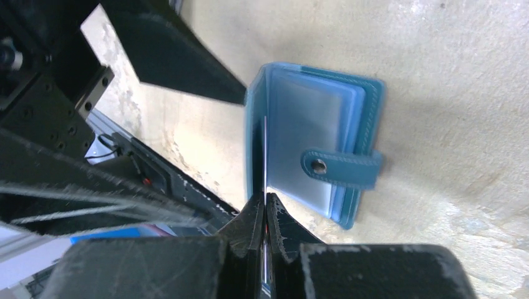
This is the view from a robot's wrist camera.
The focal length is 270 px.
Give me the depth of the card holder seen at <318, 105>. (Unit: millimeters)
176

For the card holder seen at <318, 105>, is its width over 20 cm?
no

